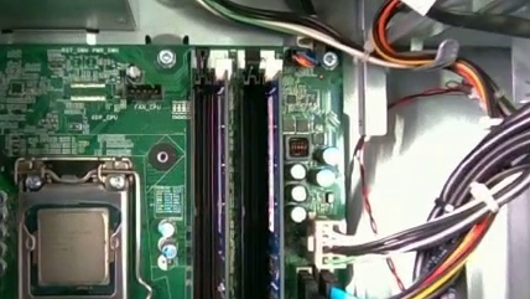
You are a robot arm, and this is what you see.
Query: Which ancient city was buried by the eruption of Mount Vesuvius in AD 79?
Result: Pompeii
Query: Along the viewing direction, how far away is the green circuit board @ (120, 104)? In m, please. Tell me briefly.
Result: Somewhere near 0.215 m.
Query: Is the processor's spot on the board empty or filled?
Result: Filled
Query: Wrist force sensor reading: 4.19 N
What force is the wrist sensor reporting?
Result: The wrist sensor is reporting a force of 4.19 N.
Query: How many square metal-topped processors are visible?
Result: One
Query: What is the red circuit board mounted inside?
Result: The board is green, not red; it's in a metal case.
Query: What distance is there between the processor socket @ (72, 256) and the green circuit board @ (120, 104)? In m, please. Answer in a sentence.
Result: My estimate is 0.068 m.
